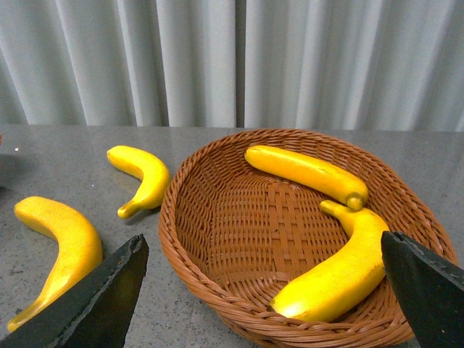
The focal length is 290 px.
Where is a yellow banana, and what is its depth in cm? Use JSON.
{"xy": [308, 170], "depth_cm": 37.8}
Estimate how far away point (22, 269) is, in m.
0.29
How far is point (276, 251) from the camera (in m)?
0.30
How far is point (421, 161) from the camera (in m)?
0.50
